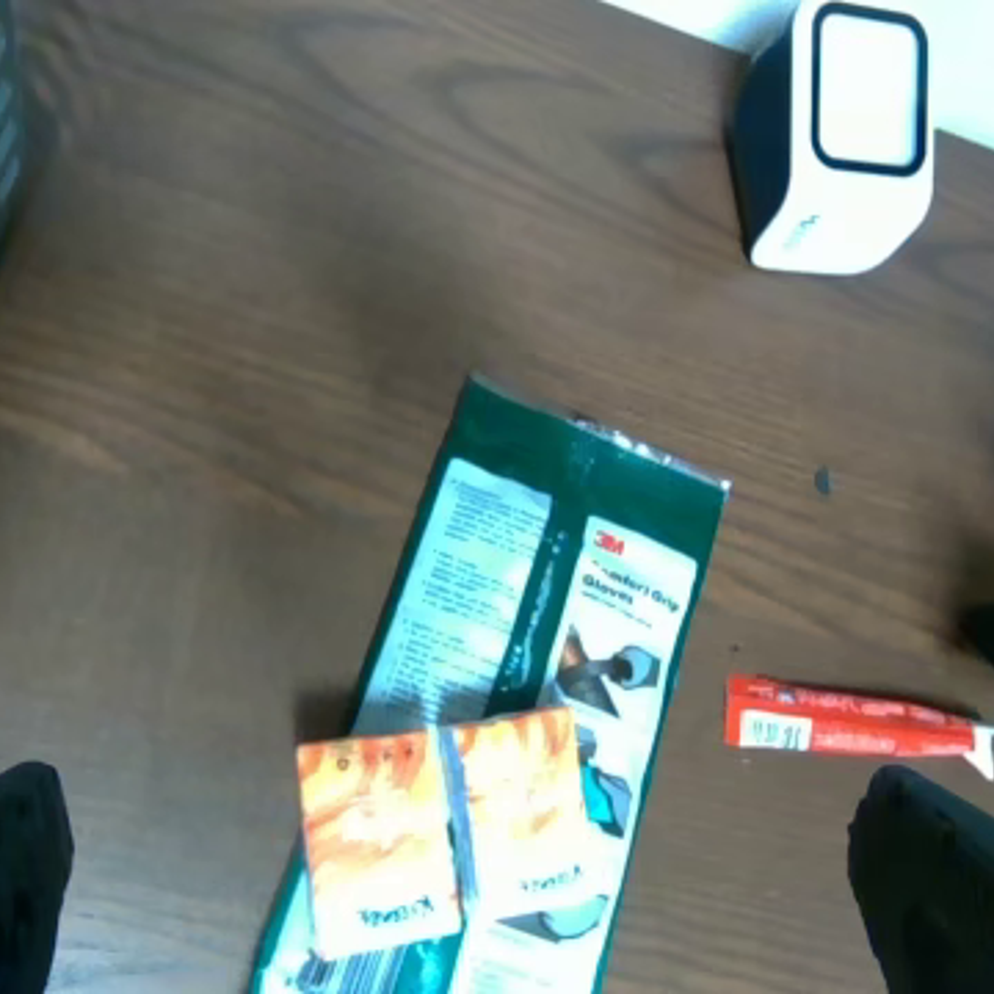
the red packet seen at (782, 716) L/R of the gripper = Right.
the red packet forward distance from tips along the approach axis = 270 millimeters.
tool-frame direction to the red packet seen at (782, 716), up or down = Down.
